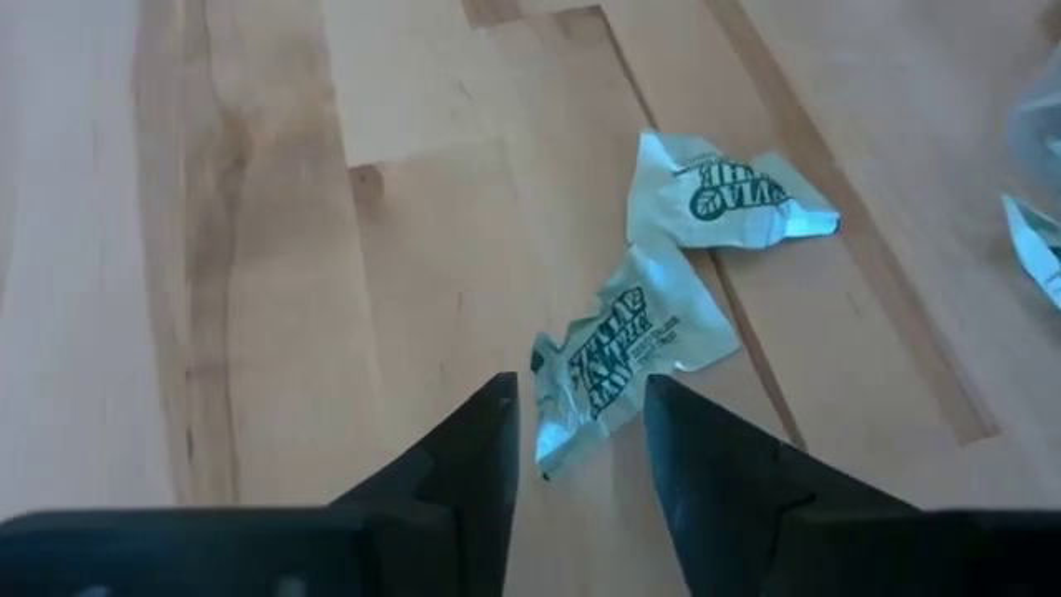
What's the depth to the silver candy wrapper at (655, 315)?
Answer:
That's 4.9 in.
